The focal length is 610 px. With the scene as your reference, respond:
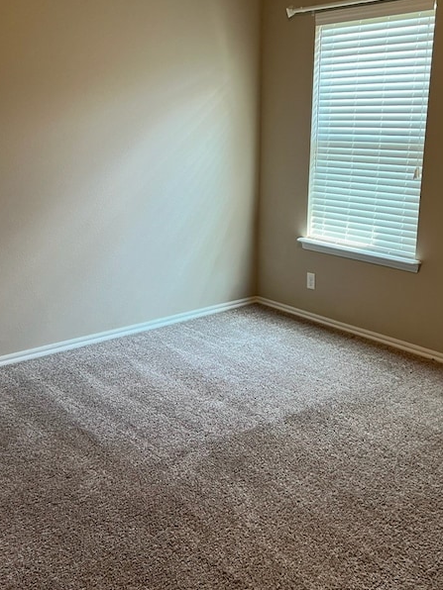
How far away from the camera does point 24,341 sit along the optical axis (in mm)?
3662

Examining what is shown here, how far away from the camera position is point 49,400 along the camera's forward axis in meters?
3.14

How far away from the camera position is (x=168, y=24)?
151 inches

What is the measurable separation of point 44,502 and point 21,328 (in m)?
1.53

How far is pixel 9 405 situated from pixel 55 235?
3.51 feet

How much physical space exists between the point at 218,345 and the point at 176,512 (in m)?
1.69

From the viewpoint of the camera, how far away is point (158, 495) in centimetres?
235

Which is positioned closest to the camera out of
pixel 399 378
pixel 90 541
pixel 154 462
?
pixel 90 541

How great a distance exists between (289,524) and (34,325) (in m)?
2.11

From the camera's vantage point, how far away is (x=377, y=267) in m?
3.89

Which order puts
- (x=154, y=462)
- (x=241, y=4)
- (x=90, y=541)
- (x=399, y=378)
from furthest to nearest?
(x=241, y=4), (x=399, y=378), (x=154, y=462), (x=90, y=541)

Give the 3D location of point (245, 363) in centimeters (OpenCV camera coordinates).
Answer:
(14, 40, 360)

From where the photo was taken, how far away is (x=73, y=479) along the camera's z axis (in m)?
2.45

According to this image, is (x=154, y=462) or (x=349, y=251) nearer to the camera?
(x=154, y=462)

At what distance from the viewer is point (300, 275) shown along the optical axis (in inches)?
174

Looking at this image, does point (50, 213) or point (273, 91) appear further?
point (273, 91)

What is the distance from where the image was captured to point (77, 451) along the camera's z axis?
104 inches

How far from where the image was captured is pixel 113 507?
228 cm

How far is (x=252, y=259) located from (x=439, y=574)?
3.01m

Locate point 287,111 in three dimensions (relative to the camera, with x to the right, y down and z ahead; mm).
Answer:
(467, -1293, 4240)

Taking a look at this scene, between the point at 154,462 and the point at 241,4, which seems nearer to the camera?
the point at 154,462

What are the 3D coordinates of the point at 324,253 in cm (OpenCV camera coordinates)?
(71, -29, 420)

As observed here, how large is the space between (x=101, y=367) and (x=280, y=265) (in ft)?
5.39
